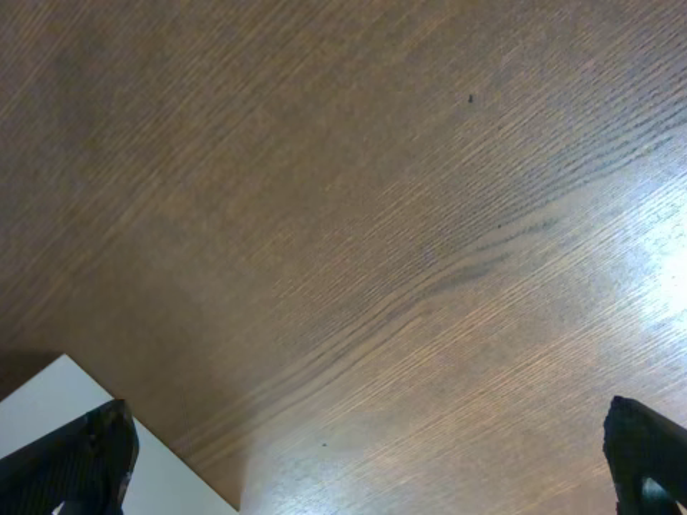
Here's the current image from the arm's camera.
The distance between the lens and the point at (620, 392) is 31.2 cm.
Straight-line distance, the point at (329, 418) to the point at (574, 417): 17.6 cm.
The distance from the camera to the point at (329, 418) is 34.6 cm.
